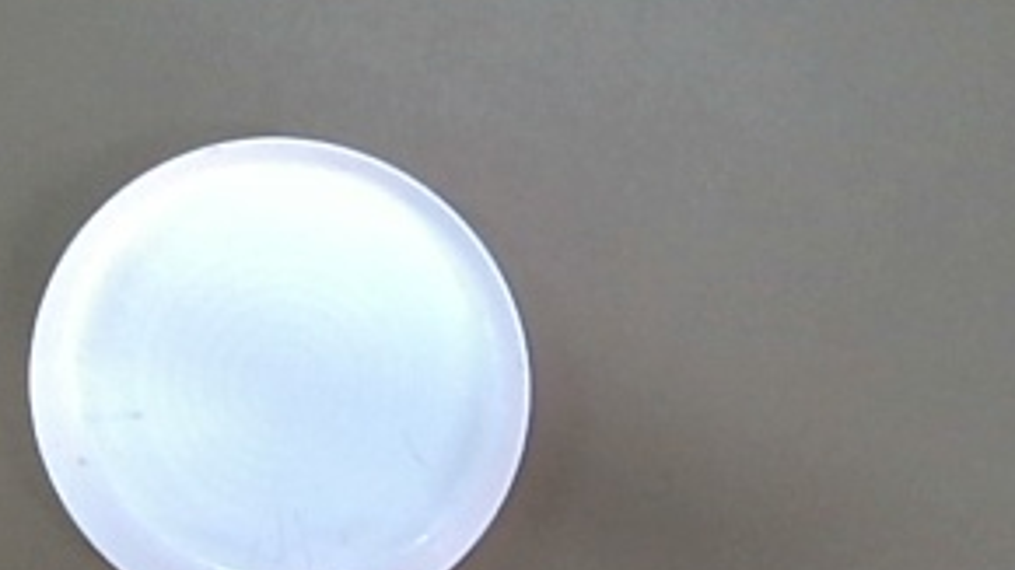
[request] How wide is the pale round plate from the gripper's point of view?
[reply] 0.186 metres.
[request] From where this photo was taken, how far away is the pale round plate?
[reply] 0.511 metres.
